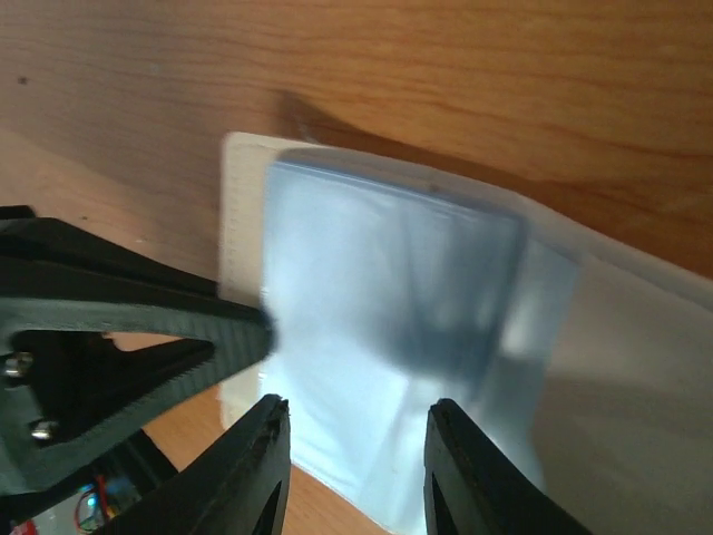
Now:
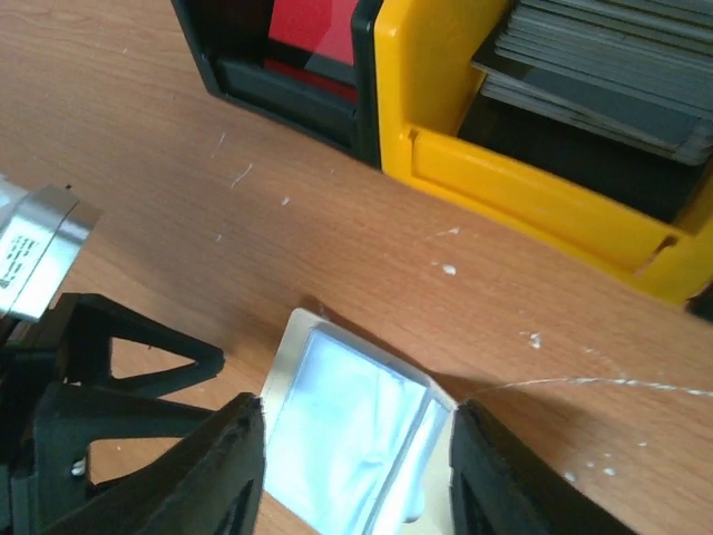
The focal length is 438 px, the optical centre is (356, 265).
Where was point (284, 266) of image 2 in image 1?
[236, 73]
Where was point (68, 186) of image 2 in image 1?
[23, 80]
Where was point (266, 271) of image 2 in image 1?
[217, 93]
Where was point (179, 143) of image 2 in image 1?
out of view
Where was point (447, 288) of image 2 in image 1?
out of view
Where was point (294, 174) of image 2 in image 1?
out of view
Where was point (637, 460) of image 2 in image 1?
out of view
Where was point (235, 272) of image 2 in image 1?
[183, 114]
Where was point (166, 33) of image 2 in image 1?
out of view
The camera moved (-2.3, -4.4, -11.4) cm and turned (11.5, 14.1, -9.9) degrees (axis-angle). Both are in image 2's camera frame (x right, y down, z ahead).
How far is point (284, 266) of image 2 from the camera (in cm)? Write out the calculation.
In image 1: (236, 73)
Lens distortion: small
Corrected for the turn = (236, 73) rotated by (-11.5, -14.1, 9.9) degrees = (153, 131)
Shift in y = 131 − 266 = -135 px
Pixels from centre = 131 − 265 = -134 px
Depth = (focal length × move down − pixels from centre × move ahead) / shift = (438 × (-4.4) − (-134) × (-11.4)) / (-135) = (-1927.2 − 1527.6) / (-135) = -3454.8 / (-135) = 25.6 cm
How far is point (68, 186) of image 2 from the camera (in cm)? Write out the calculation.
In image 1: (23, 80)
Lens distortion: small
Corrected for the turn = (23, 80) rotated by (-11.5, -14.1, 9.9) degrees = (-108, 74)
Shift in x = -108 − 68 = -176 px
Pixels from centre = -108 − 356 = -464 px
Depth = (focal length × move right − pixels from centre × move ahead) / shift = (438 × (-2.3) − (-464) × (-11.4)) / (-176) = (-1007.4 − 5289.6) / (-176) = -6297 / (-176) = 35.8 cm
